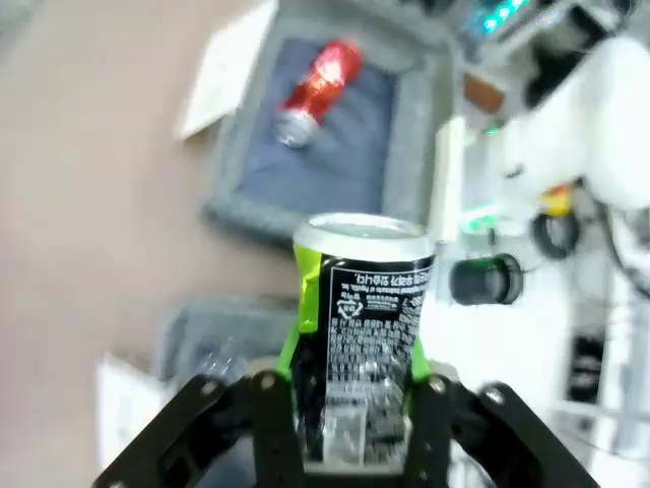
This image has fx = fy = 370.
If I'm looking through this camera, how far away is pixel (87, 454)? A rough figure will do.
Its depth is about 281 mm.

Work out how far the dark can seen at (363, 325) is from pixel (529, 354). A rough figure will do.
About 686 mm apart.

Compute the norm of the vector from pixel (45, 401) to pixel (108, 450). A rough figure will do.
They're about 99 mm apart.

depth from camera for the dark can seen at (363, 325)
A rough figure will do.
Depth: 112 mm.

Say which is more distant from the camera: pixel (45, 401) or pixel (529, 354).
Looks like pixel (529, 354).

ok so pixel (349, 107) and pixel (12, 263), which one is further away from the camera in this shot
I think pixel (349, 107).

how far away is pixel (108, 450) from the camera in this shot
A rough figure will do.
The depth is 251 mm.

